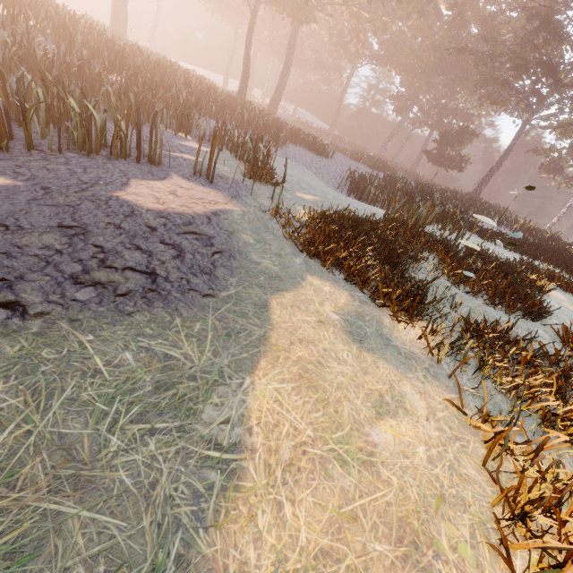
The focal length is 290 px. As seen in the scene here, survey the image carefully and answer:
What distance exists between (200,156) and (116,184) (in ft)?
16.8

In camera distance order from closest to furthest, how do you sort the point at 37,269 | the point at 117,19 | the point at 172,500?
the point at 172,500, the point at 37,269, the point at 117,19

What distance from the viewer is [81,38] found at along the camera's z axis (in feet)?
46.6

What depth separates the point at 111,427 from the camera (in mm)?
1931

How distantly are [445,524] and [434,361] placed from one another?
2189mm

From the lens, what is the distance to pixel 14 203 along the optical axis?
3832 millimetres

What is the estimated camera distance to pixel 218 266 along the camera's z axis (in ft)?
13.5

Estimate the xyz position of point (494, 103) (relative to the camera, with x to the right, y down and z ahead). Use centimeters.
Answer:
(2099, -1846, 2889)

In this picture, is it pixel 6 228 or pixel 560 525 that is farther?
pixel 6 228

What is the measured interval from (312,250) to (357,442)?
11.6ft

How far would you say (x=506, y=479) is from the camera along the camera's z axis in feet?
8.73

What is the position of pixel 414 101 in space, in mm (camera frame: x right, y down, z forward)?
(21875, -31479, 48781)

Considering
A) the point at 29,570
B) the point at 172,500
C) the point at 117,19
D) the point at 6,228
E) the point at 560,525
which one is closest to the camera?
the point at 29,570

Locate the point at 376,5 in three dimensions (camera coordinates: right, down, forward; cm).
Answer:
(1060, -3306, 3375)

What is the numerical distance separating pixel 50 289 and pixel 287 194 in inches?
292

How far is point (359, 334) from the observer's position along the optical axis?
3.87 meters

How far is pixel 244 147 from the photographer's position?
11344 mm

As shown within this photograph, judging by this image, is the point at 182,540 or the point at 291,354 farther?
the point at 291,354

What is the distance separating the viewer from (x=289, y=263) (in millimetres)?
4969

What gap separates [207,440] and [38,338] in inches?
62.9

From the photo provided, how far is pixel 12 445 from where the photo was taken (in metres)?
1.69

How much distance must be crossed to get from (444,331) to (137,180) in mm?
6641

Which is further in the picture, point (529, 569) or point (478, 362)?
point (478, 362)
